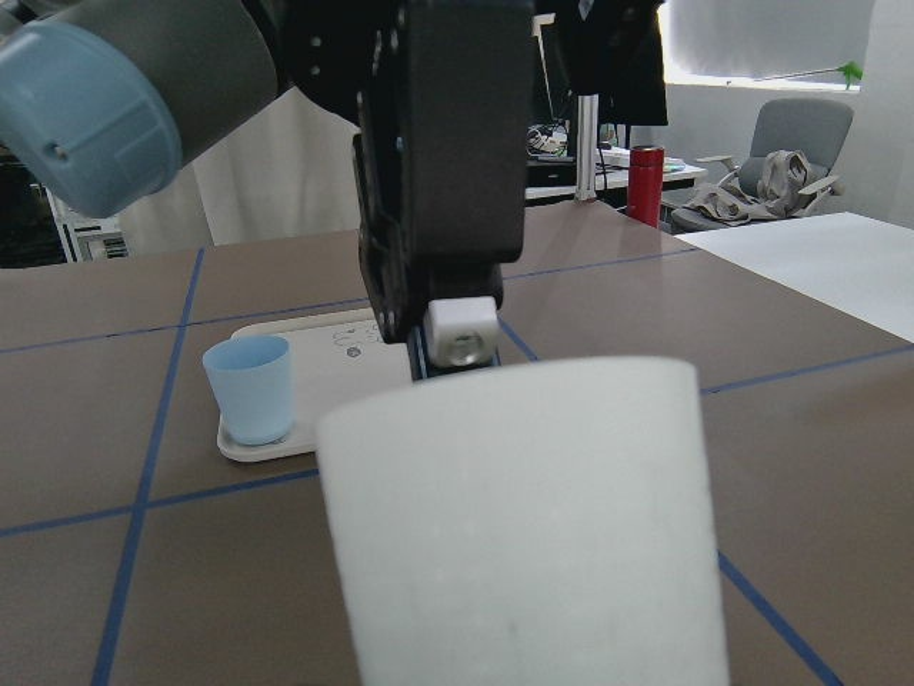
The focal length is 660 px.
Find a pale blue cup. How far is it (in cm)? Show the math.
Location: (249, 368)
Endpoints: (245, 336), (252, 444)
Apparent size = √((252 - 245)² + (444 - 336)²) = 108 px
True size ≈ 10.2 cm
Distance = focal length × true size / apparent size = 660 × 10.2 / 108 = 62.3 cm
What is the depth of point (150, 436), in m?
0.638
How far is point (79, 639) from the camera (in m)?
0.418
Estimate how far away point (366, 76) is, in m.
0.216
